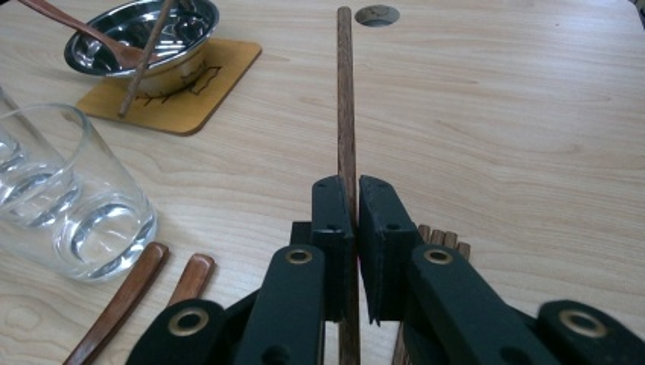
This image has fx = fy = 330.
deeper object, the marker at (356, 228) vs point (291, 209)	Can't see any marker
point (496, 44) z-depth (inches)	12.3
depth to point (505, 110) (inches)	10.2
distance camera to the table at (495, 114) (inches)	10.1
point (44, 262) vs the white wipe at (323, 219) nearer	Not in the image
